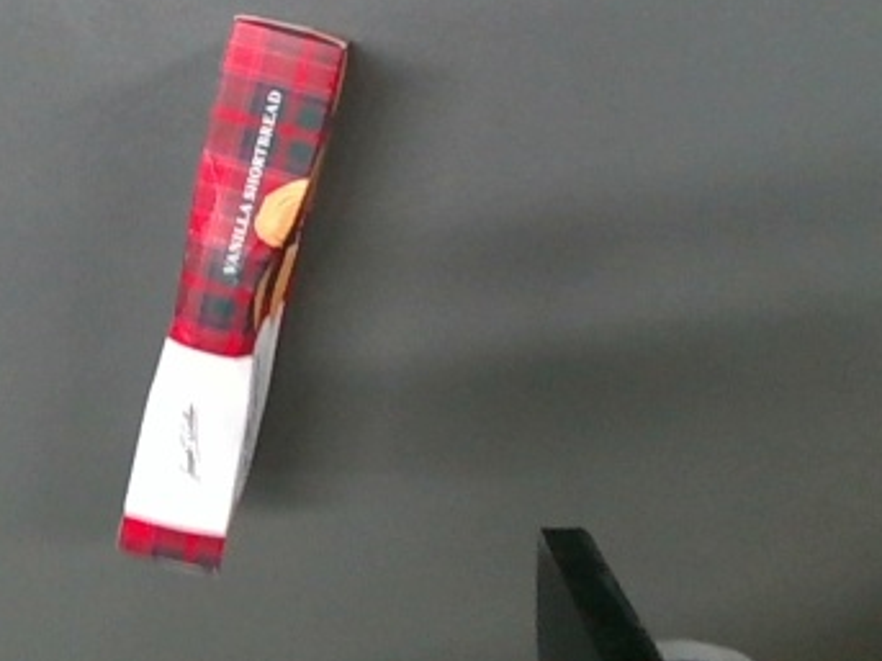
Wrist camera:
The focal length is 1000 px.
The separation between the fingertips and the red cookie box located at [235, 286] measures 19 centimeters.
